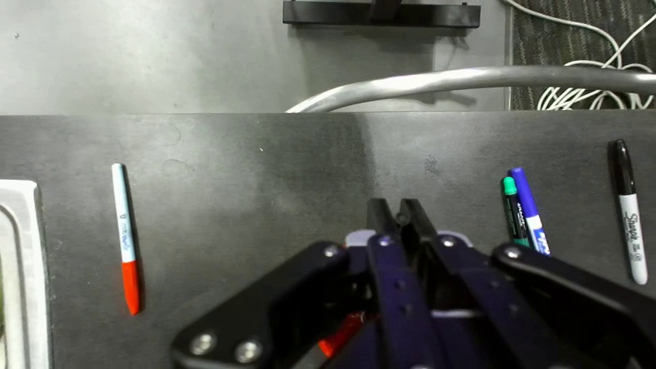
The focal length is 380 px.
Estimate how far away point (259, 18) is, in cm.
116.7
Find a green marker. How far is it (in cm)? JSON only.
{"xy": [511, 199], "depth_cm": 34.3}
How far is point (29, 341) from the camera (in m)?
0.362
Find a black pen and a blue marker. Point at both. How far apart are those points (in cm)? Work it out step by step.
Black pen: pixel (625, 183), depth ≈ 33.9 cm
Blue marker: pixel (534, 223), depth ≈ 34.2 cm
Gap across the image ≈ 8.8 cm
Depth gap = 34.2 − 33.9 = 0.3 cm
Straight-line distance = √(gap across the image² + depth gap²) = √(8.8² + 0.3²) = 8.8 cm
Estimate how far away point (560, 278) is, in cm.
10.7
